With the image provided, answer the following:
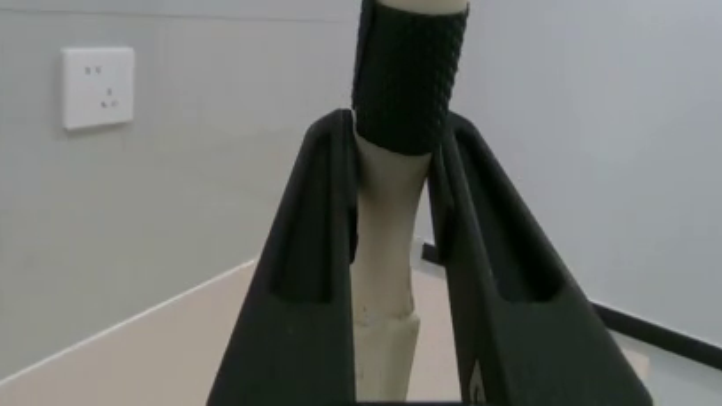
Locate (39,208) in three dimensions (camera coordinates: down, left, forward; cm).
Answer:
(0.4, 27.3, 48.7)

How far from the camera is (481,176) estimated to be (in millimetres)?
101

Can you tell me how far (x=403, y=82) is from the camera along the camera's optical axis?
99 mm

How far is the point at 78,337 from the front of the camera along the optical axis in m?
0.582

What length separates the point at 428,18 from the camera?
0.094m

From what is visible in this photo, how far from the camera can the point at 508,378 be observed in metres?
0.070

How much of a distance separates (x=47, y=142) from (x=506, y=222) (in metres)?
0.476

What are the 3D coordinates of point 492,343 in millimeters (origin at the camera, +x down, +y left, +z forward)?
(18, -17, 75)

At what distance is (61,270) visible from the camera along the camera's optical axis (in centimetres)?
53.2

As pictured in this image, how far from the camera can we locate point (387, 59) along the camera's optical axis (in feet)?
0.323

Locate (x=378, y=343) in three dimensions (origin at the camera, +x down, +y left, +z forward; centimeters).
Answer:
(2.9, -0.4, 12.5)

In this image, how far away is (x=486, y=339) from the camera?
76 mm

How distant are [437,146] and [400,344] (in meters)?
0.045

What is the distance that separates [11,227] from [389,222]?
1.503 ft

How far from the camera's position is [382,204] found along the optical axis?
0.112 m
